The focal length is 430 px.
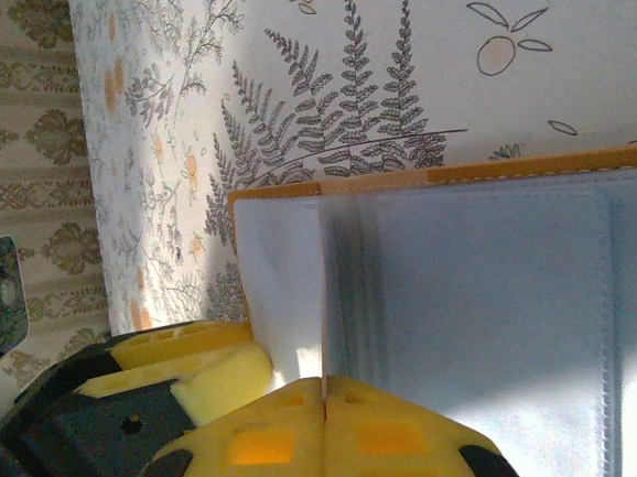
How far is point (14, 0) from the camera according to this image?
1.638 ft

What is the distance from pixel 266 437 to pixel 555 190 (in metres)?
0.066

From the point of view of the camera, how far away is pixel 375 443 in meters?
0.071

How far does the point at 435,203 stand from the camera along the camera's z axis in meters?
0.097

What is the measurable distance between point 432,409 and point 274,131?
0.357 ft

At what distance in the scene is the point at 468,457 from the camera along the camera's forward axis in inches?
2.38

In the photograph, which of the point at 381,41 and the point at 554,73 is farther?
the point at 381,41

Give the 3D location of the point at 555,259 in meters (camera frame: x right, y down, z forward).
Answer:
(0.043, 0.004, 0.077)

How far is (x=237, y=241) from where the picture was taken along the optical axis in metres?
0.179

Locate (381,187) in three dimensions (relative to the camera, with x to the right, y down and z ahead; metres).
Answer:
(0.017, -0.014, 0.116)

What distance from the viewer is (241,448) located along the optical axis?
0.071 metres

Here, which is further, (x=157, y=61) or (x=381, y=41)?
(x=157, y=61)

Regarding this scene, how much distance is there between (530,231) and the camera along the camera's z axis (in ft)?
0.262

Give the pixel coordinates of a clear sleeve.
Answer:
(460, 304)

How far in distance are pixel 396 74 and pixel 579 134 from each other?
0.049 metres

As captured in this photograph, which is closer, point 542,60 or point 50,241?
point 542,60

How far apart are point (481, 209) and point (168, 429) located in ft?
0.376

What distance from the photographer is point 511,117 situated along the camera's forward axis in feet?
0.289
